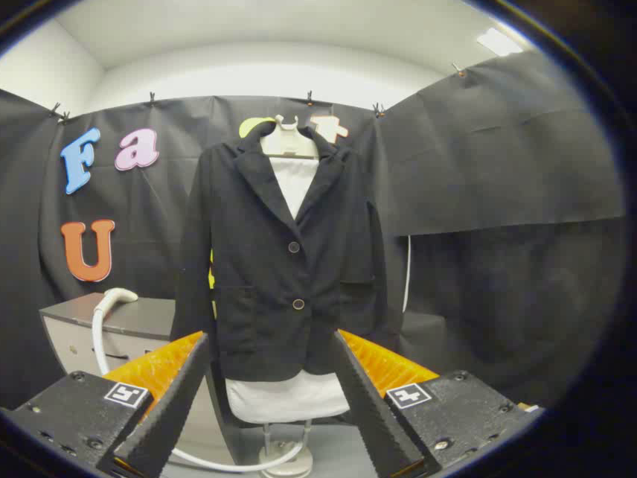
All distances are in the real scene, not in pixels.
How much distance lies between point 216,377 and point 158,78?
5.492 feet

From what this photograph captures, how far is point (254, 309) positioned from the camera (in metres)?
0.431

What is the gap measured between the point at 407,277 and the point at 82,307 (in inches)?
51.07

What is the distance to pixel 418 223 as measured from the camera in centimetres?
93.1

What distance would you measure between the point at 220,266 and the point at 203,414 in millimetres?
470

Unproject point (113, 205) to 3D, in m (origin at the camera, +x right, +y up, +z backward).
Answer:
(-0.852, 0.173, -0.729)

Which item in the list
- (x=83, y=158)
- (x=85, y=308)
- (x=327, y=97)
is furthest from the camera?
(x=327, y=97)

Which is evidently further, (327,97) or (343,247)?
(327,97)

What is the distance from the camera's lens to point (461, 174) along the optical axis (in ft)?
2.371

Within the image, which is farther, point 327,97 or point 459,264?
point 327,97

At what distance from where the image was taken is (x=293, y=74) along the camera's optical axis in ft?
3.530

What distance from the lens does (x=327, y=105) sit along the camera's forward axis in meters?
1.113

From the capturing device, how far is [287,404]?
0.425 meters

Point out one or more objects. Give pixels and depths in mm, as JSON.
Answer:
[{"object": "white curved steamer hose", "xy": [98, 333], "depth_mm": 316}, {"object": "grey tabletop", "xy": [142, 316], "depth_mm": 476}, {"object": "black buttoned fabric blazer", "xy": [283, 261], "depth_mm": 471}, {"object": "white padded stand", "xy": [283, 398], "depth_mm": 424}]

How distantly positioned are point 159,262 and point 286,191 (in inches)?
26.10

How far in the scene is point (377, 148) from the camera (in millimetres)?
1149

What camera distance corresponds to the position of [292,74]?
3.525 feet

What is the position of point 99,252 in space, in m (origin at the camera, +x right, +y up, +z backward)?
(-0.920, -0.063, -0.701)
